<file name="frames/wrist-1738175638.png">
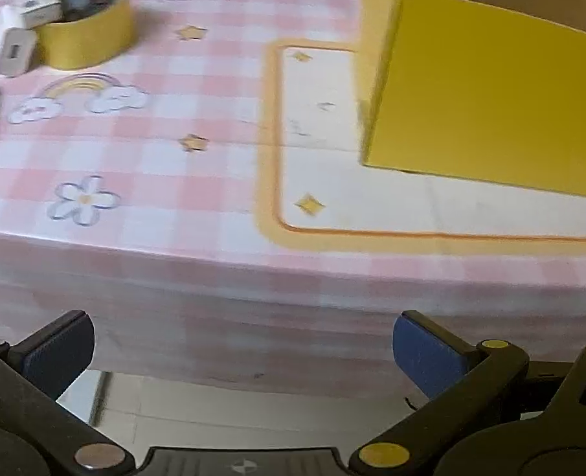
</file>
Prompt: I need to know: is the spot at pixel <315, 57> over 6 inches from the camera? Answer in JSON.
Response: {"answer": true}

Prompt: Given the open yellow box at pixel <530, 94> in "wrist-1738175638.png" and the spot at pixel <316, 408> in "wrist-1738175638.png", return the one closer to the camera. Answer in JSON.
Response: {"answer": "open yellow box at pixel <530, 94> in \"wrist-1738175638.png\""}

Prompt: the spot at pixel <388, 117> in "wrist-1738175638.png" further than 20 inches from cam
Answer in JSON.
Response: {"answer": false}

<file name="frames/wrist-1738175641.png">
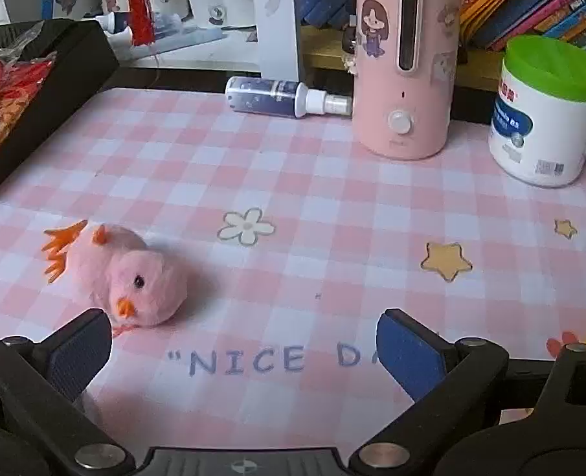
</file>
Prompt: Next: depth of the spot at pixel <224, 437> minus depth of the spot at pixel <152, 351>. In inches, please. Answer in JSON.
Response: {"answer_in": -1.4}

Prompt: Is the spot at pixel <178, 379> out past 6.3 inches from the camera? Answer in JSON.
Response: {"answer": true}

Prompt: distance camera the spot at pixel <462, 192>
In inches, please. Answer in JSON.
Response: {"answer_in": 14.4}

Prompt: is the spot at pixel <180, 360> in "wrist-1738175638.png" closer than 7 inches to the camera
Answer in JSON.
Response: {"answer": false}

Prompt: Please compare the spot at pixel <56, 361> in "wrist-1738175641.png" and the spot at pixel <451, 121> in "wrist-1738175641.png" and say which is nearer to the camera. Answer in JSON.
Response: {"answer": "spot at pixel <56, 361> in \"wrist-1738175641.png\""}

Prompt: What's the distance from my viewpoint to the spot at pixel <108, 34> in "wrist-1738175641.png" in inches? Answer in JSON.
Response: {"answer_in": 22.1}

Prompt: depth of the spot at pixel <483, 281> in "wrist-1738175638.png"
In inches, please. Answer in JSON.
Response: {"answer_in": 10.0}

